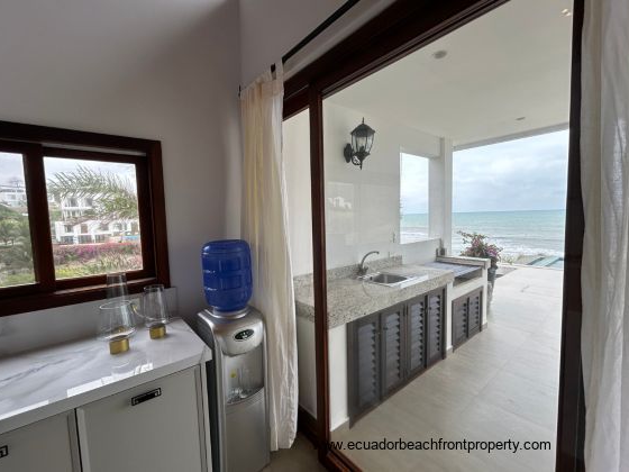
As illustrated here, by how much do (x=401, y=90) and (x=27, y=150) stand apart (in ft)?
7.76

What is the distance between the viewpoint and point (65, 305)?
138 cm

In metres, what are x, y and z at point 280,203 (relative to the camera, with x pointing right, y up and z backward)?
(-0.20, 0.18, -1.54)

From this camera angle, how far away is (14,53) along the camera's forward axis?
122 centimetres

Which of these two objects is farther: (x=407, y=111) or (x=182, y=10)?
(x=407, y=111)

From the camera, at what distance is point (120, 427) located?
1.06 meters

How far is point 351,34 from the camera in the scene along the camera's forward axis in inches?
45.3

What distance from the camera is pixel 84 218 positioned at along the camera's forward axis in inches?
58.4

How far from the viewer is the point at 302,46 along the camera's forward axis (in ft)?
4.28

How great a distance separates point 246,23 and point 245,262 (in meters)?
1.58

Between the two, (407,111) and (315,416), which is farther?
(407,111)

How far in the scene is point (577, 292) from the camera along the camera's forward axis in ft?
2.21

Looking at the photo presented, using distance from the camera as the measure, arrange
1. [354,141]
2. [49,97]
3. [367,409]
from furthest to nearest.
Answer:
[354,141] → [367,409] → [49,97]

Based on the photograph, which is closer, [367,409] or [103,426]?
[103,426]

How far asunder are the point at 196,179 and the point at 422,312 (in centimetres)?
207

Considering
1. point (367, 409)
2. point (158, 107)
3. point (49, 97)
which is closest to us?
point (49, 97)

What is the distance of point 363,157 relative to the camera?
8.04 ft

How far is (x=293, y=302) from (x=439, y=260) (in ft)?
7.38

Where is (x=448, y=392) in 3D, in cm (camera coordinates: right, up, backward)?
(105, -122, -210)

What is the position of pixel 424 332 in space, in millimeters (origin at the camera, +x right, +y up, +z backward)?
(947, -831, -2319)

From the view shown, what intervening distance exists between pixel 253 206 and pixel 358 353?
124 centimetres

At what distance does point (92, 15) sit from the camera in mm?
1388

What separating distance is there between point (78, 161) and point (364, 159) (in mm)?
2071
